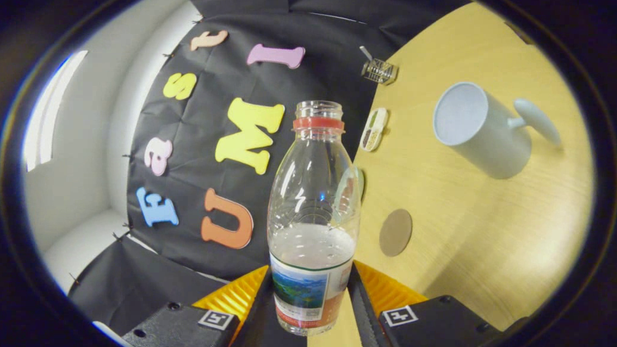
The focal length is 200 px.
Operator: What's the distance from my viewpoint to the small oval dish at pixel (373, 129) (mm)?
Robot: 622
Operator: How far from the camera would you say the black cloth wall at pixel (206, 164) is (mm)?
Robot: 915
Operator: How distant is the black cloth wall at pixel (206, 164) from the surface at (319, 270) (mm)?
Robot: 985
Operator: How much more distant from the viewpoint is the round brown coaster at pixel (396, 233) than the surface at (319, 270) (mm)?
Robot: 259
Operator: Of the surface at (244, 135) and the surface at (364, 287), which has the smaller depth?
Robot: surface at (364, 287)
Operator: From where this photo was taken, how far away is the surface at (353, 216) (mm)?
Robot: 106
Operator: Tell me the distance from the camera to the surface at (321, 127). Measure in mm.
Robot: 107
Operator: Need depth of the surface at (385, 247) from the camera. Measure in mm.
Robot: 370
